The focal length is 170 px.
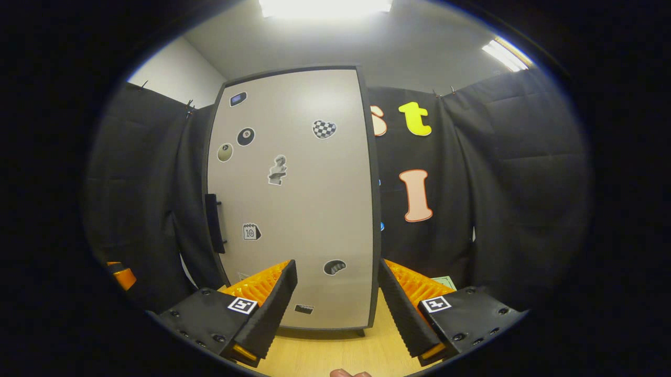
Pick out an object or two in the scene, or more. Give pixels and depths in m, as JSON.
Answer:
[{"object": "cabinet door", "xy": [294, 209], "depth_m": 0.312}]

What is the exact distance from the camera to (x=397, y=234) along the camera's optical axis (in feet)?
2.843

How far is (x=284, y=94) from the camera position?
0.302m

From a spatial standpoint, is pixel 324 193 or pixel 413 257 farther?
pixel 413 257

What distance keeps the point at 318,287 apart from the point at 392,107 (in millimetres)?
1043

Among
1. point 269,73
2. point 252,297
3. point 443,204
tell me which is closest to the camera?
point 252,297

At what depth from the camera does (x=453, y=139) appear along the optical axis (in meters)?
0.700

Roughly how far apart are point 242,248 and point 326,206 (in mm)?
219

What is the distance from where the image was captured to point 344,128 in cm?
30.7

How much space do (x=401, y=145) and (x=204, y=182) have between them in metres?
0.896

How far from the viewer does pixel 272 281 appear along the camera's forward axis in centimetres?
9.9

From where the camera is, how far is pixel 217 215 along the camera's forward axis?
27.4cm

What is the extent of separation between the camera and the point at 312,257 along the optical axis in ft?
1.036

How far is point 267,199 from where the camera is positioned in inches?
12.18

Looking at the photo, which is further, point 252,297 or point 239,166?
point 239,166

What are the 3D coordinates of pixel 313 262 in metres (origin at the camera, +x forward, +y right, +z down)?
(0.316, -0.046, 0.164)

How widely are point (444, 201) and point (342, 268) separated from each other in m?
0.713

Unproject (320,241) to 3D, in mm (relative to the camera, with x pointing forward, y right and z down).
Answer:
(315, -31, 109)
